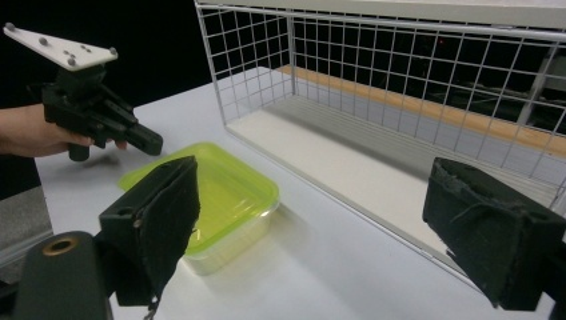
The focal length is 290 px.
What is the distance between the camera and the spot at pixel (430, 150)? Round it.
0.36 m.
What is the distance between the camera and the spot at pixel (454, 140)? Round it.
0.38 m.
What is the distance between the camera and the box near (220, 194)? Round it.
0.34 m.
What is the distance between the camera and the spot at pixel (215, 147)? Round it.
0.34 m.
What is the distance between the camera and the spot at pixel (115, 179)? Round it.
0.39 m.
What is the distance between the camera and the spot at pixel (151, 158)? Round it.
0.42 m.
